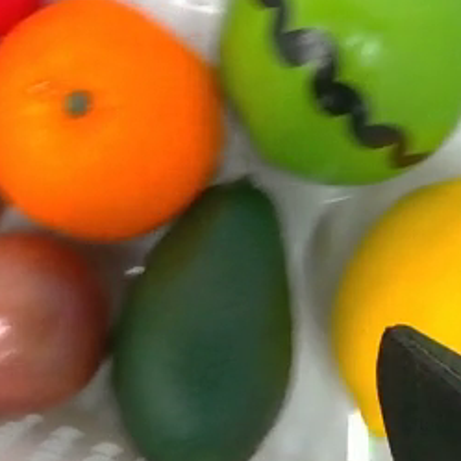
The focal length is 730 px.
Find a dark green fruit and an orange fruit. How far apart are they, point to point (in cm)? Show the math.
Dark green fruit: at (206, 328), depth ≈ 21.4 cm
Orange fruit: at (95, 115), depth ≈ 20.1 cm
Difference across the image ≈ 6.8 cm
Depth difference = 21.4 - 20.1 = 1.3 cm
Distance = sqrt(difference across the image^2 + depth difference^2) = sqrt(6.8^2 + 1.3^2) = 6.9 cm
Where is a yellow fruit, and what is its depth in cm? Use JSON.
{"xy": [450, 297], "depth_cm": 20.6}
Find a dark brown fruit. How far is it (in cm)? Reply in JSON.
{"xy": [10, 341], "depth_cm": 21.6}
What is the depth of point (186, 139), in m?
0.207
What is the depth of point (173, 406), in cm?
21.6
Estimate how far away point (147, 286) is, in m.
0.225
